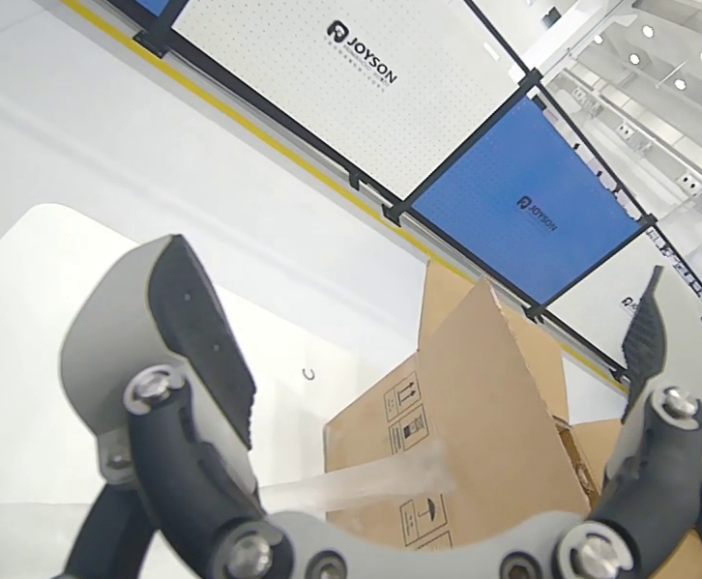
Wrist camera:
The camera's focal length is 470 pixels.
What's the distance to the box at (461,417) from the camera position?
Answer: 37.1 centimeters
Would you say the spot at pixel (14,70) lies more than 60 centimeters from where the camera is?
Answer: yes
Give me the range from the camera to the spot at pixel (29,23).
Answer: 163.6 centimeters
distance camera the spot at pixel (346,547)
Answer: 6.6 centimeters
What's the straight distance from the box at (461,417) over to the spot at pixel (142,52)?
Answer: 221.1 centimeters
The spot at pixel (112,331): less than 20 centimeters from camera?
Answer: yes
